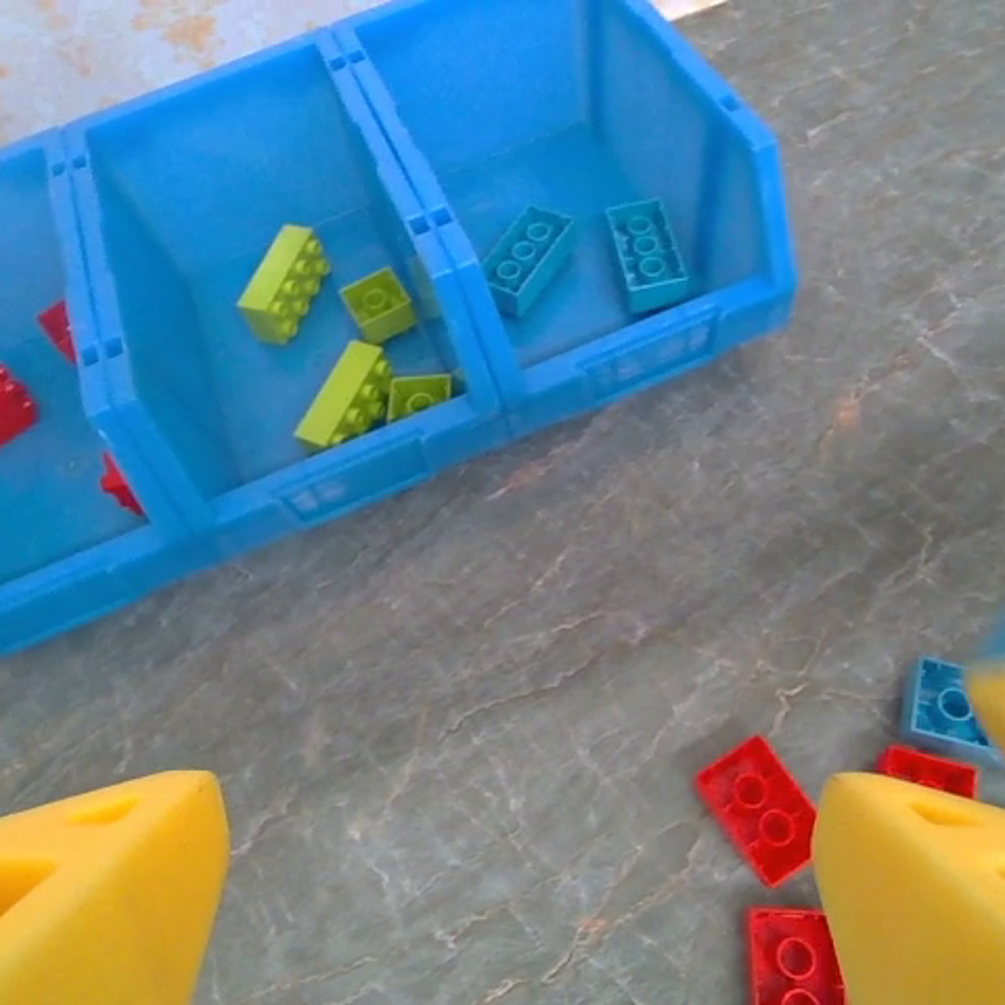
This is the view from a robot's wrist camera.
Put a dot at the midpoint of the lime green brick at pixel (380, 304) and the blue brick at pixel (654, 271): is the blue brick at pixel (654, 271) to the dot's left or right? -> Right
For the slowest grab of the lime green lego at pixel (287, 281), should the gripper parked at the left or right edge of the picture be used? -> Right
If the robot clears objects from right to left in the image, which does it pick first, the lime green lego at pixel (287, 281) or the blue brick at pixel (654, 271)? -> The blue brick
